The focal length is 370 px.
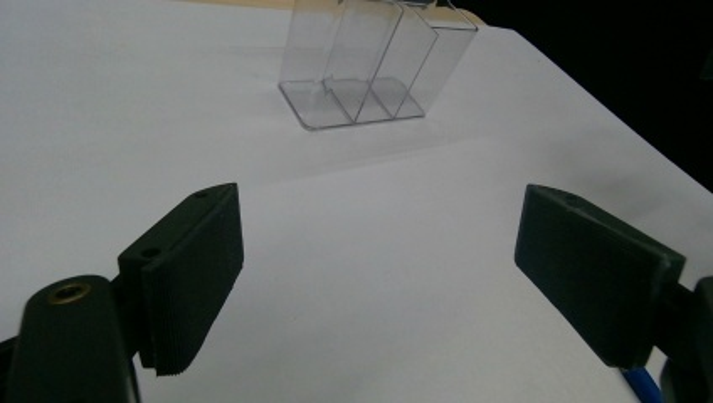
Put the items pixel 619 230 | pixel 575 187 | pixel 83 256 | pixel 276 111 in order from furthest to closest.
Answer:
pixel 575 187 → pixel 276 111 → pixel 83 256 → pixel 619 230

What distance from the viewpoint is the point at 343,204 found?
24.2 centimetres

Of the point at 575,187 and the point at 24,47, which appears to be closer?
the point at 24,47

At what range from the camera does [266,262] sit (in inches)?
7.80

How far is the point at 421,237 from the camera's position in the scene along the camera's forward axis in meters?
0.246

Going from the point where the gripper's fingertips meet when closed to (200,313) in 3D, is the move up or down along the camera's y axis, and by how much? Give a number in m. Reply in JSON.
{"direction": "down", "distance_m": 0.017}

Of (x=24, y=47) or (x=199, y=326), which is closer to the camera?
(x=199, y=326)

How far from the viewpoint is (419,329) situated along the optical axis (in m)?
0.203

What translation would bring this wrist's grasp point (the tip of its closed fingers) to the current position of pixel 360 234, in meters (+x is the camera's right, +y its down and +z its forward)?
(-0.007, 0.013, 0.117)

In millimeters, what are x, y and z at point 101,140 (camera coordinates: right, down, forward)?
(-148, -36, 210)

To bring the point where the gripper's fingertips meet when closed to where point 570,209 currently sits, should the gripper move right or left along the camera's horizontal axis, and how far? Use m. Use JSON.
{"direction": "right", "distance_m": 0.040}

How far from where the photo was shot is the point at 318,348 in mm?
179

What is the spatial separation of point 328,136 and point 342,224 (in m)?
0.080

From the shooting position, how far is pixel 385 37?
237mm

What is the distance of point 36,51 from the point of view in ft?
0.769

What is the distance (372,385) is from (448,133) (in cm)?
23.4

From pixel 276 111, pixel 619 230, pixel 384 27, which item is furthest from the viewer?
pixel 276 111

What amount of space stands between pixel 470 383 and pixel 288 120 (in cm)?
21.0

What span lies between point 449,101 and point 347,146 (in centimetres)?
15.3

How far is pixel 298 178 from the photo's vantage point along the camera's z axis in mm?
242

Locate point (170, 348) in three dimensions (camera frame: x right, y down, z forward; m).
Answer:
(-0.036, 0.028, 0.070)

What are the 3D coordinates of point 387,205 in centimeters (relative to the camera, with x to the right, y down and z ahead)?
(2.1, 0.3, 25.3)

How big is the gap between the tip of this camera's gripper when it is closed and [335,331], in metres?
0.097

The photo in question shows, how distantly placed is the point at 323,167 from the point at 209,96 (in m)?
0.098

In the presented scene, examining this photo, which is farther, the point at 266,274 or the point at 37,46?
the point at 37,46

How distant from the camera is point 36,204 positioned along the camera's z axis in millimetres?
176
